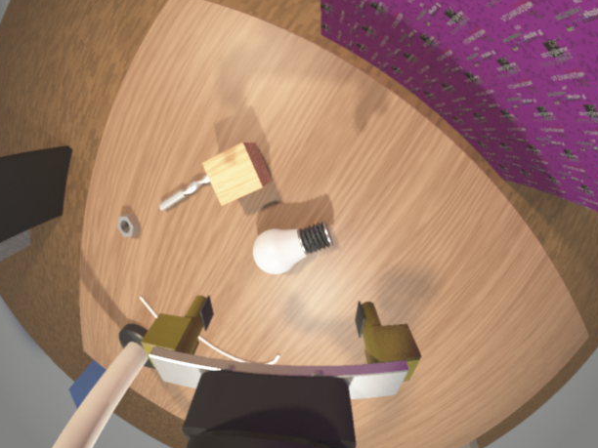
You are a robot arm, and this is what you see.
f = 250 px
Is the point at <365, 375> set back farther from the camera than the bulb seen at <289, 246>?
No.
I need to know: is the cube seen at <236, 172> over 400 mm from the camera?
No.
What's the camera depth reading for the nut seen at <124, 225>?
~262 mm.
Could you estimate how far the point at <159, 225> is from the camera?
~263 mm.
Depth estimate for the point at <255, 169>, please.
~197 mm.
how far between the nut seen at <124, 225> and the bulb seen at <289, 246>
~216 mm.
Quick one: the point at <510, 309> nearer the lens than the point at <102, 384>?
No.
